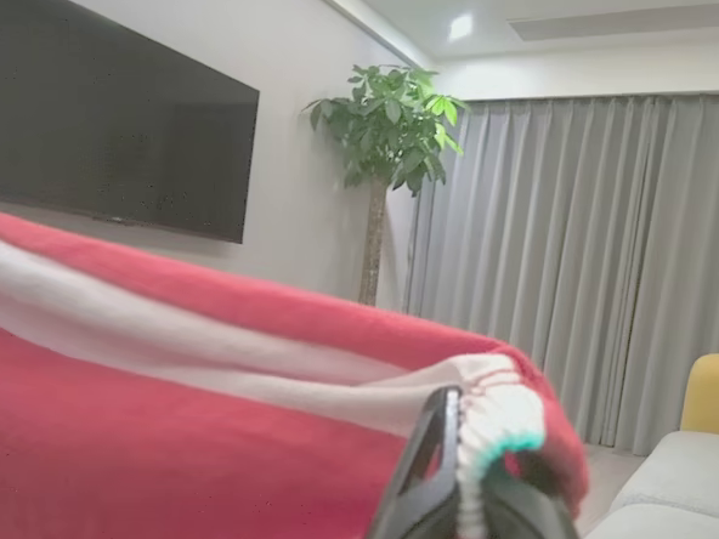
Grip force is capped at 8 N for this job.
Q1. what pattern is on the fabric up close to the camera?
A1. Wide red and white stripes

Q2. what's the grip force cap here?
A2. 8 N

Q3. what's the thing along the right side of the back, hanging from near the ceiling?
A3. It's a long grey curtain.

Q4. So is the potted plant at (389, 126) further from the camera than 1.5 m, would you say?
A4. yep

Q5. The wall television at (79, 102) — depth?
A5. 2.42 m

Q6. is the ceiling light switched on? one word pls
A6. Yes

